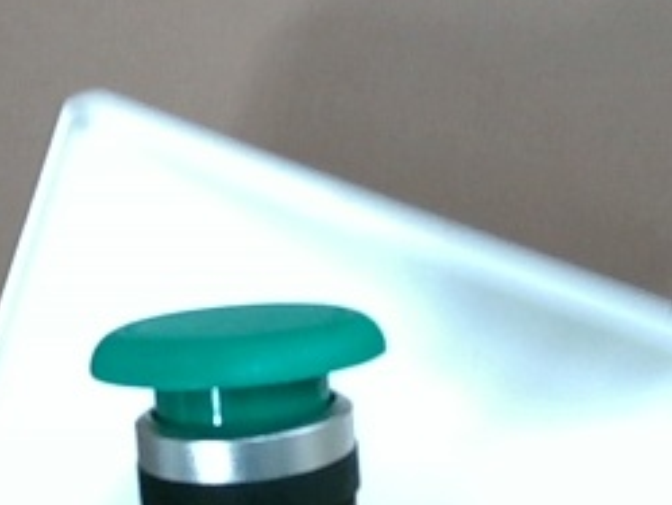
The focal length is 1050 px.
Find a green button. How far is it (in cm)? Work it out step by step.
Location: (233, 374)
Opposite edges: (101, 378), (352, 365)
Size in the image = √((352 - 101)² + (378 - 365)²) = 251 px
Physical size ≈ 3.2 cm
Distance from the camera = focal length × physical size / size in the image = 1050 × 3.2 / 251 = 13.4 cm
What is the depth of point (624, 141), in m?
0.32
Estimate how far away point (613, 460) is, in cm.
29.5
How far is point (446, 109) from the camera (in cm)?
32.2
